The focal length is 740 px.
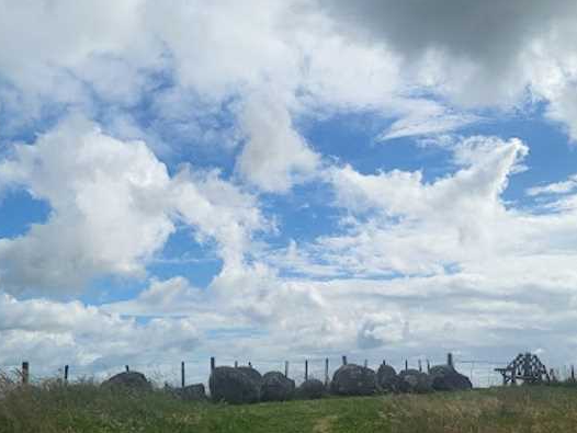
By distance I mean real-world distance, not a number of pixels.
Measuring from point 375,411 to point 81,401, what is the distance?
10824 millimetres

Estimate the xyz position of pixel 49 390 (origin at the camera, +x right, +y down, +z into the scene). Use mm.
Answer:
(-7371, 5424, 23949)

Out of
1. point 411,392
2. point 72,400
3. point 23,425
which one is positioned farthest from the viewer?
point 411,392

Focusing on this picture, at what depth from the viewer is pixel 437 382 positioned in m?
47.4

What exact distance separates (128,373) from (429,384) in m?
19.9

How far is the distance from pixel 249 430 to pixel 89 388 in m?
6.10

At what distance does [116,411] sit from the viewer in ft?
71.7

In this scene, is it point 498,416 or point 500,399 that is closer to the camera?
point 498,416

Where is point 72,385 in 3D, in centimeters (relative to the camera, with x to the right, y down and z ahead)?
(-745, 588, 2672)

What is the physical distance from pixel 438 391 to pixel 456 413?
72.7ft

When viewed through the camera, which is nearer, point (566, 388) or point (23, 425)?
point (23, 425)

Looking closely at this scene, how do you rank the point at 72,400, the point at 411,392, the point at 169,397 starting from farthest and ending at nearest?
the point at 411,392 > the point at 169,397 > the point at 72,400

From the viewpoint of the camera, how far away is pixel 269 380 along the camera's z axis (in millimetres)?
42330

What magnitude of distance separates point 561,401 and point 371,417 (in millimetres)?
10505

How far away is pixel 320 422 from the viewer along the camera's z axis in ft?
88.1

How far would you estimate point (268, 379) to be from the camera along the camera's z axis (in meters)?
42.5

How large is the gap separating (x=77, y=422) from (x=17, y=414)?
1.46m

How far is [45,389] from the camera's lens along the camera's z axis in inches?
935

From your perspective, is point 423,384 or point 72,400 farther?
point 423,384

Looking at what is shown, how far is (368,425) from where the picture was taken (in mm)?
23766

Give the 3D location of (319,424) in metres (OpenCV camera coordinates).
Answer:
(1.14, 7.35, 26.24)

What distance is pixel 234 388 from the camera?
1583 inches

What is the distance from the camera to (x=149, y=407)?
24094mm
